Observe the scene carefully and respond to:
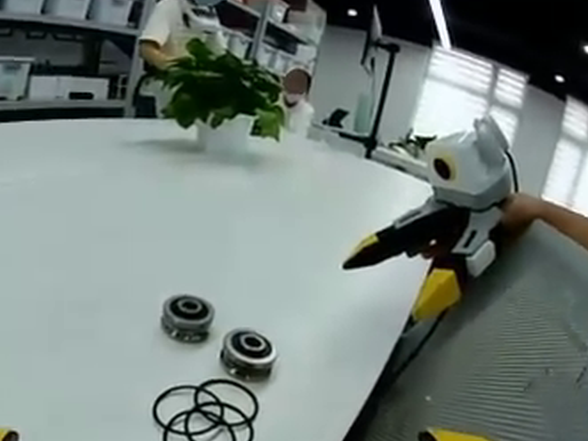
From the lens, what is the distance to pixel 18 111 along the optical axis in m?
2.060

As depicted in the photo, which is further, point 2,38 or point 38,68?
point 38,68

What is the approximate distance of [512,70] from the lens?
4943 millimetres

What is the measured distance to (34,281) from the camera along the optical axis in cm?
27.2

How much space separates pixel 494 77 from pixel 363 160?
15.458 feet

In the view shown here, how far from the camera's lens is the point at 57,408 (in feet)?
0.558

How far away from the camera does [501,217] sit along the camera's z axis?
0.318 metres

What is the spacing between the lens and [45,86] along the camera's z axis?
201.5 centimetres

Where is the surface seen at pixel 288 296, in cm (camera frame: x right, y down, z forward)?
(-0.5, 7.8, 38.8)

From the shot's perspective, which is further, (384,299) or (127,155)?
(127,155)

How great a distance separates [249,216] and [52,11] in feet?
7.045

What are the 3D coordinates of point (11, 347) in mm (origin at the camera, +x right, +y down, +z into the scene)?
(-194, 85, 195)

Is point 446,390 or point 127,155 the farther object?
point 127,155

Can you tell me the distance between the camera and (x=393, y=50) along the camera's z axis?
2.095 m

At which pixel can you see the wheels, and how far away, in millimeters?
(247, 354), 254 millimeters

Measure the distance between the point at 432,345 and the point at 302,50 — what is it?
16.656ft

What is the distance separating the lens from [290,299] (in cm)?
38.3

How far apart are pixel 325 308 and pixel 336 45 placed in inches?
245.12
